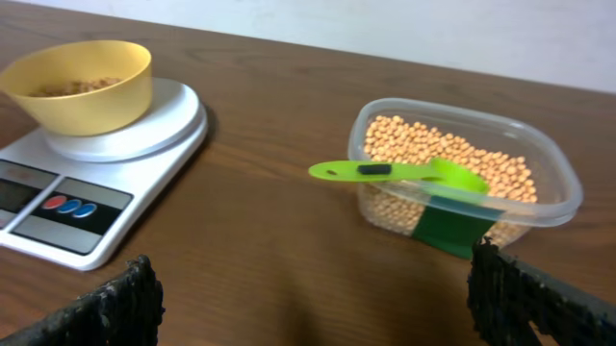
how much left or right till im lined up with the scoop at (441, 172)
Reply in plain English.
4 inches to the right.
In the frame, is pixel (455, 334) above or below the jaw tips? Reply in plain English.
Pixel (455, 334) appears below the jaw tips in the frame.
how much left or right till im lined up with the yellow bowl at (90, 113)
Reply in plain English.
7 inches to the left.
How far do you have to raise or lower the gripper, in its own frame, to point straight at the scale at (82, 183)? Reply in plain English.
It's 2 inches down in the gripper's frame.
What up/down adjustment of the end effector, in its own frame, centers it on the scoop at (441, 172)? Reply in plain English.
The gripper should go 1 inch down.
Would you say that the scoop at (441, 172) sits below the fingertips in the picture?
No.
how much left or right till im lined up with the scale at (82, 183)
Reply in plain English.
7 inches to the left.
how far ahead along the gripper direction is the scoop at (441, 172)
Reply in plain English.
About 5 inches along the axis.
